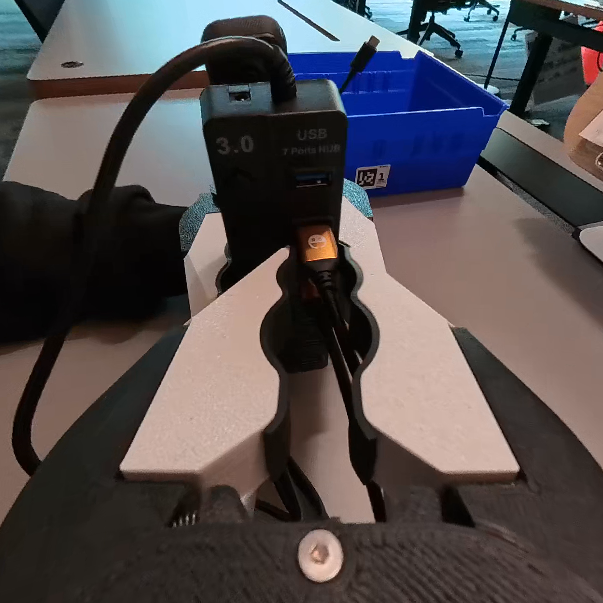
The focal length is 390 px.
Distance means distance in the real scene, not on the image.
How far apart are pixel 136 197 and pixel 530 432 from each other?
12.12 inches

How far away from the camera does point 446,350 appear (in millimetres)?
86

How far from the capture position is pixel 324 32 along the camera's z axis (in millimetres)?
891

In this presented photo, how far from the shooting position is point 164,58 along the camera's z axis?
717 mm

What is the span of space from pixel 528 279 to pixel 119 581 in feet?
1.309

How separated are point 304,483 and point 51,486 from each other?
0.635ft

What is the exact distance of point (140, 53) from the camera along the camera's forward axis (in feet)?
2.403

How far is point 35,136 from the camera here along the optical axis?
0.534 m

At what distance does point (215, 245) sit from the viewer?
19.0cm

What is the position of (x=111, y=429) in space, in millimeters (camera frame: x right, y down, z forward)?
(-34, 23, 72)

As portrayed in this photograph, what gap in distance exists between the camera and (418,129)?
39.1 centimetres

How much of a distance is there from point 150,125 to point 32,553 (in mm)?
621

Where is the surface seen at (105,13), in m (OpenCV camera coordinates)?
(-0.476, -0.710, 0.947)

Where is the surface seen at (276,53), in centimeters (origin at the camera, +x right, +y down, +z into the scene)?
(-0.7, -7.3, 11.2)

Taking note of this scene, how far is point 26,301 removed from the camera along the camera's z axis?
28.8cm

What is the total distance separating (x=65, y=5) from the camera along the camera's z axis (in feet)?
3.264
